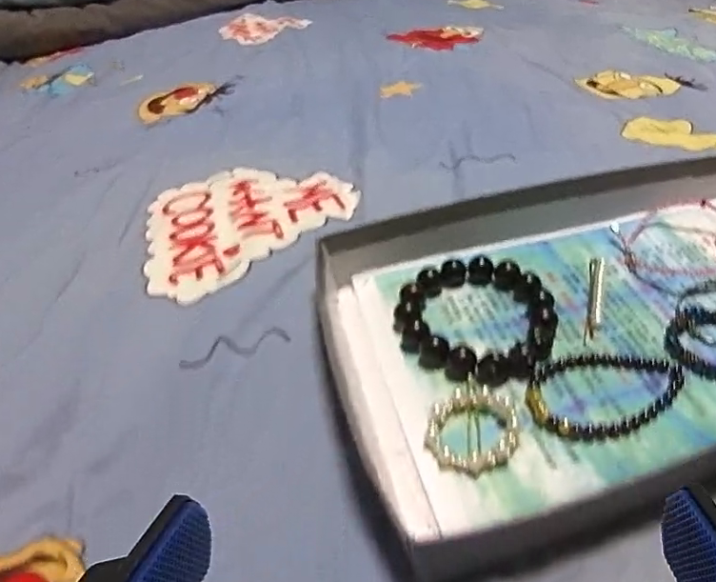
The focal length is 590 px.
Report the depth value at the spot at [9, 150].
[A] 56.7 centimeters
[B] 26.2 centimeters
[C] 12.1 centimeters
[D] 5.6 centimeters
A
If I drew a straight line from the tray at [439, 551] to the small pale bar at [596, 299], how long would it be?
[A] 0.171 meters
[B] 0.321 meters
A
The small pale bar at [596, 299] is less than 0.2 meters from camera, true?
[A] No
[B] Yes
A
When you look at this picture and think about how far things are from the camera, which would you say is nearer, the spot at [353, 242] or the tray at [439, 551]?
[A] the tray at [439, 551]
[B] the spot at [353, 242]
A
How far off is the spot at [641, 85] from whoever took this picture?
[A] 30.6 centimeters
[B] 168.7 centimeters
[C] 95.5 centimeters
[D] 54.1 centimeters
D
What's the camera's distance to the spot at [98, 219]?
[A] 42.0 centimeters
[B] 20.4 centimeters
A
